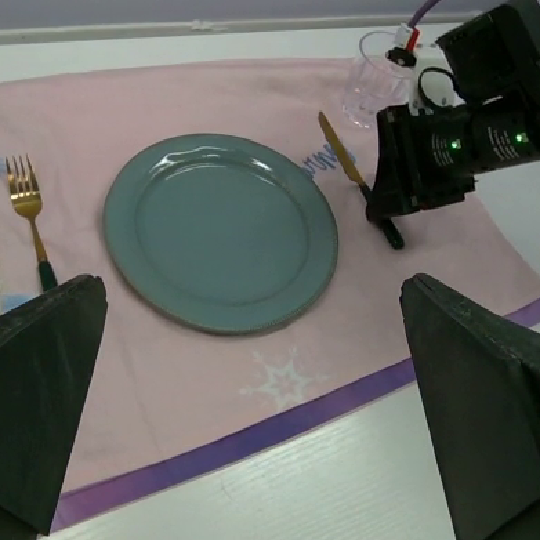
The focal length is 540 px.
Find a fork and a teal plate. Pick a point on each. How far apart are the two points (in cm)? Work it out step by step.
Fork: at (26, 200), depth ~ 48.1 cm
Teal plate: at (223, 235), depth ~ 50.8 cm
Gap across the image ~ 17.6 cm
Depth gap = 50.8 - 48.1 = 2.7 cm
Total distance = sqrt(gap across the image**2 + depth gap**2) = sqrt(17.6**2 + 2.7**2) = 17.8 cm
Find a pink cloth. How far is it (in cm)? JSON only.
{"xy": [174, 388], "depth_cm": 42.1}
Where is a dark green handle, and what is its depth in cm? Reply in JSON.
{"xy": [44, 276], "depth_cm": 44.2}
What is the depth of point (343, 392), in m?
0.458
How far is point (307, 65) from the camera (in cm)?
68.9
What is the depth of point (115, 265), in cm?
46.5
